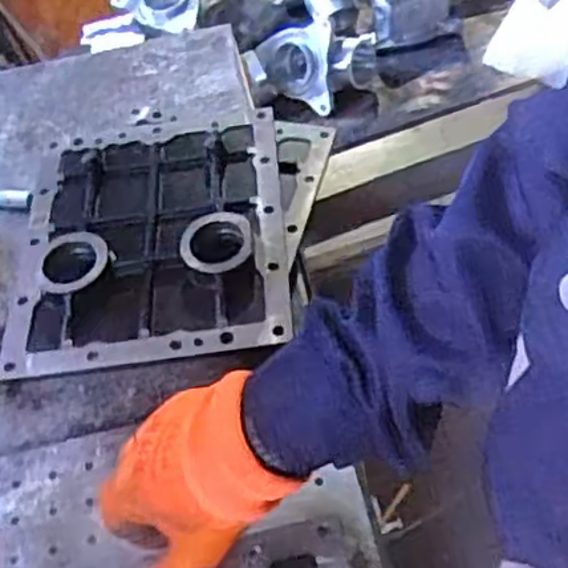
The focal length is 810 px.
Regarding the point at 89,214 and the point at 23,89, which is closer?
the point at 89,214

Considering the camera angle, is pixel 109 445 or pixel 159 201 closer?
pixel 109 445

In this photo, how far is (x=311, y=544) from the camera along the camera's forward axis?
0.513 meters

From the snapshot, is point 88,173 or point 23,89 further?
point 23,89

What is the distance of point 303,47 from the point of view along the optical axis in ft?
3.737

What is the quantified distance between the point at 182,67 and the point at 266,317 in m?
0.369

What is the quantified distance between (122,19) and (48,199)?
64.8 centimetres

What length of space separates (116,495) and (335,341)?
0.555 feet

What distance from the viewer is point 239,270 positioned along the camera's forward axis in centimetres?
60.1

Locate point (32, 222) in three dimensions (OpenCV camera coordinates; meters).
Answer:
(-0.210, -0.053, 0.677)

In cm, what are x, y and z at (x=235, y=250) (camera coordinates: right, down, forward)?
(-3.6, -2.7, 61.0)

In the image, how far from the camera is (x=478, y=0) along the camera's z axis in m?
1.235

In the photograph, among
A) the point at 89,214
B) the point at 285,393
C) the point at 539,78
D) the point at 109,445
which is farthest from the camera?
the point at 539,78

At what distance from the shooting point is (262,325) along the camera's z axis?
577mm

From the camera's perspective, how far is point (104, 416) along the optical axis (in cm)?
59.7

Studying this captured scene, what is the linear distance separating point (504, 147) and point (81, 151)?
0.446 m

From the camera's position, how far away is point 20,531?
1.819 feet

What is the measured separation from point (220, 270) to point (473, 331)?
10.29 inches

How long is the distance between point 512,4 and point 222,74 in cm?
64.3

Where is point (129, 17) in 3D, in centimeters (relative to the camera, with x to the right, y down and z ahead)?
(-24.1, -41.3, 121.0)

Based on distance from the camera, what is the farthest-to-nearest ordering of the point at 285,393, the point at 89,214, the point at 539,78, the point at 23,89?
the point at 539,78
the point at 23,89
the point at 89,214
the point at 285,393

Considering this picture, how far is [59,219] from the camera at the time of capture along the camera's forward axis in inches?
25.96

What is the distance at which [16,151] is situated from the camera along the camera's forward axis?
0.775 metres
